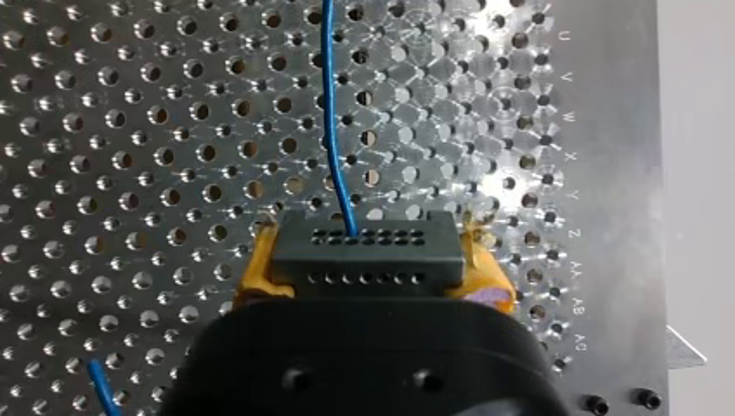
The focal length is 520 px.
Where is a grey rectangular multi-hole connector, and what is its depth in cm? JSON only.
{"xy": [401, 260], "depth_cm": 11.0}
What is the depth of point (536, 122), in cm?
26.6
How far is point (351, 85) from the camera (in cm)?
25.7
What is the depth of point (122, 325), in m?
0.263
